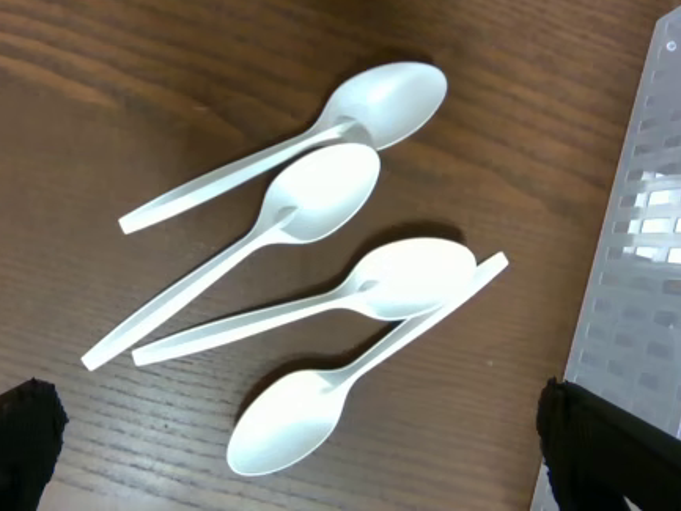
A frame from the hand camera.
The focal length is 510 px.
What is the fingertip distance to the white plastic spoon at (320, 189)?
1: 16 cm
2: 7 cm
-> 1
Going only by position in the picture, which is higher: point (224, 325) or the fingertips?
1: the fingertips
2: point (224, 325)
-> 2
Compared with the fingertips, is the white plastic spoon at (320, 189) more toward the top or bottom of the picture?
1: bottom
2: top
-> 2
